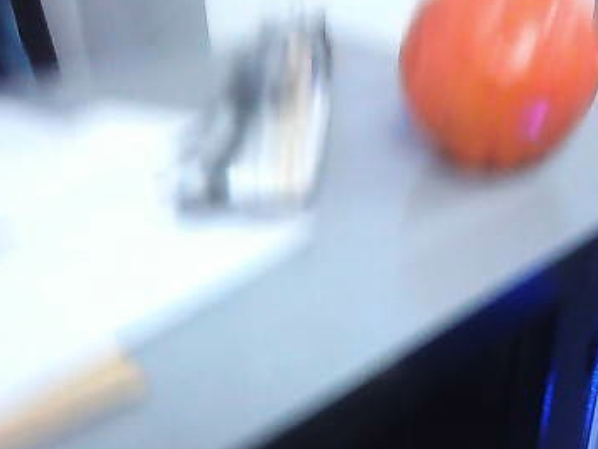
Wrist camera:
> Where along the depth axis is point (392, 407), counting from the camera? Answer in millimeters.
210mm
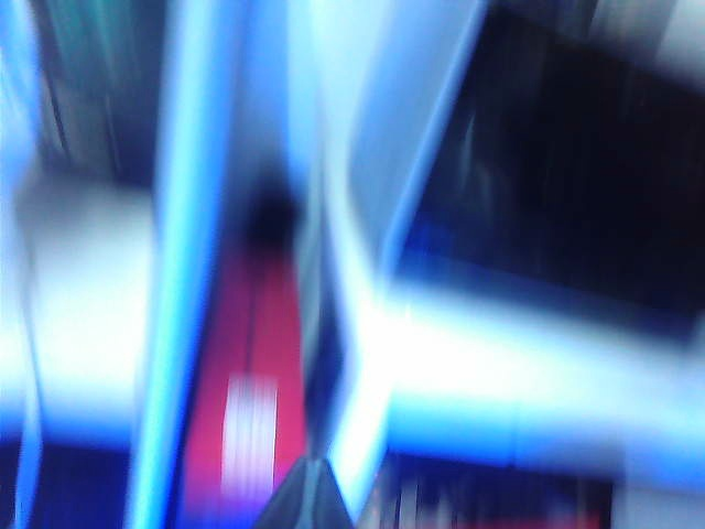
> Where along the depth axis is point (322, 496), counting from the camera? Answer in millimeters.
83mm
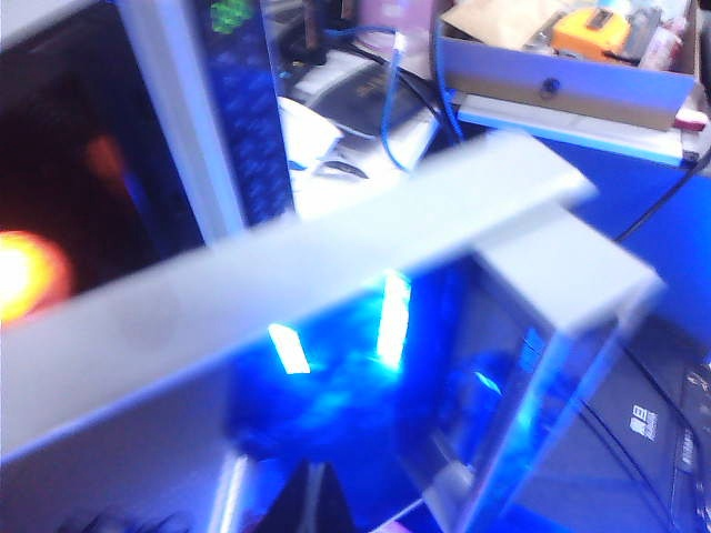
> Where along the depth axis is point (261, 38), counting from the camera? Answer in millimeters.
336mm
